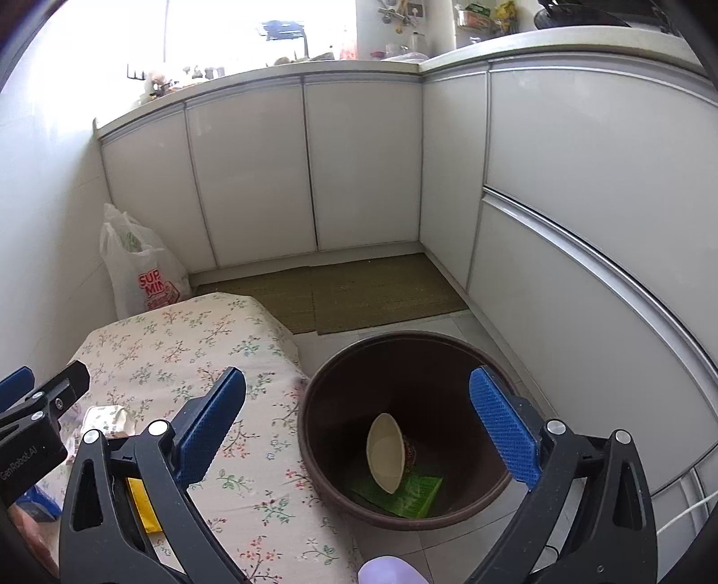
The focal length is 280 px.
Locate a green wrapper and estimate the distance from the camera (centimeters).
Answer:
(415, 494), 39.9 centimeters

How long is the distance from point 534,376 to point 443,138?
703mm

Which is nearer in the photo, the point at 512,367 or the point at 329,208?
the point at 512,367

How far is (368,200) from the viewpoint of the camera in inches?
37.87

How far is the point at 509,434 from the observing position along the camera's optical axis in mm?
71

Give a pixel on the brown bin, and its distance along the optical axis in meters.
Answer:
[310, 431], 0.273 meters

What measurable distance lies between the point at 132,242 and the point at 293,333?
2.139 feet

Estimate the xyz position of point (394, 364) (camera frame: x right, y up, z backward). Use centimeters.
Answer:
(5.1, -10.2, -39.0)

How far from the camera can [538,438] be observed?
0.060 meters

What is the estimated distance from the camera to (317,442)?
29.5 cm

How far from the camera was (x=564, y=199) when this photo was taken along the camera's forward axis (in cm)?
35.9

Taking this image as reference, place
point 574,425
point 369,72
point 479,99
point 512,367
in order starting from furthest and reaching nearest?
point 369,72, point 512,367, point 479,99, point 574,425

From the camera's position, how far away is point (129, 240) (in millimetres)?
680

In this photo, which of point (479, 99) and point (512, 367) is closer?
point (479, 99)

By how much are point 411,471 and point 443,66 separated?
1.001 m

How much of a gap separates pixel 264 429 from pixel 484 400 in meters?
0.281

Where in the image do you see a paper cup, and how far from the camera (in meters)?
[386,454], 0.406 meters

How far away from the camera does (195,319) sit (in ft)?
1.513

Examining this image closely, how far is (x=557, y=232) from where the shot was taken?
0.396m

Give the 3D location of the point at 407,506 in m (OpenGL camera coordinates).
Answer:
(0.087, -0.382, -0.384)
